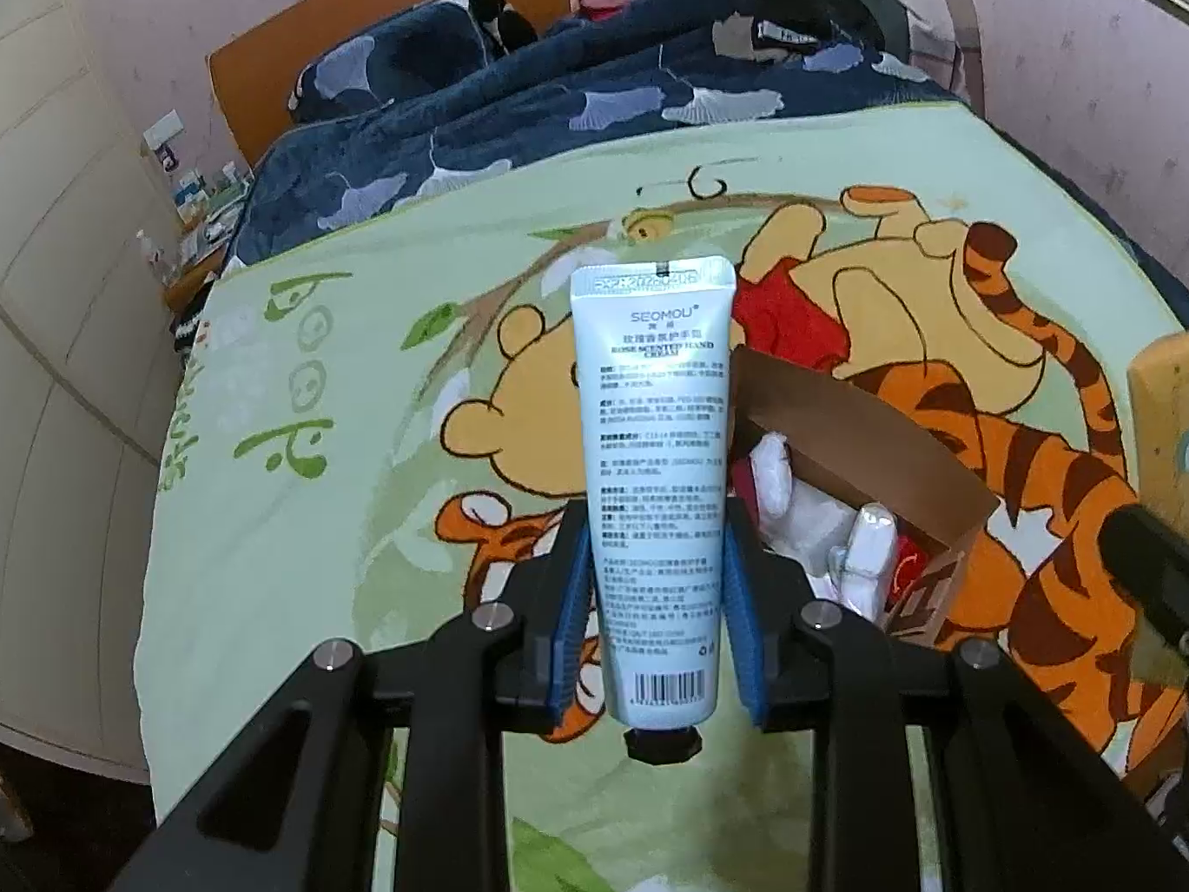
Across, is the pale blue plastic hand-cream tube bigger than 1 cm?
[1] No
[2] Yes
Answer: 2
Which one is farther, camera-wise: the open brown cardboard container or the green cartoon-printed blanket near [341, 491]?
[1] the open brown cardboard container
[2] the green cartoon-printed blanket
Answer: 2
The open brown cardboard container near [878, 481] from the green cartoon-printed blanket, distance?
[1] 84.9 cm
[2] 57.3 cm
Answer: 2
